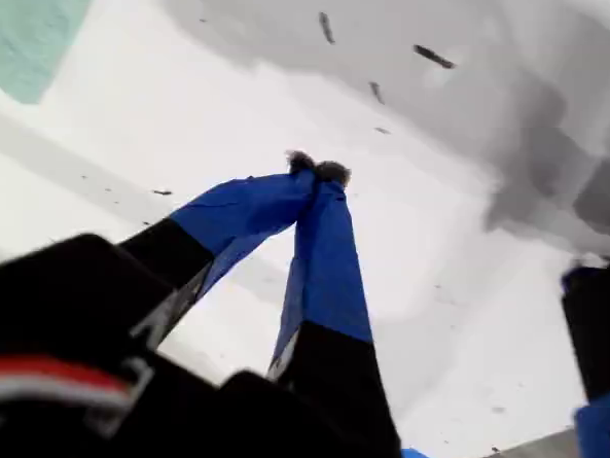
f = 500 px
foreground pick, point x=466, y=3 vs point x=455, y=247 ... Point x=466, y=3
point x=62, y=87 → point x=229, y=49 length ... 96 mm
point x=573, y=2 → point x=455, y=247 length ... 113 mm
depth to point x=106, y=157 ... 269 mm
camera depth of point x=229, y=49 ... 210 mm
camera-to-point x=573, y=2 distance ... 168 mm
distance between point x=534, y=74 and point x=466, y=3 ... 36 mm
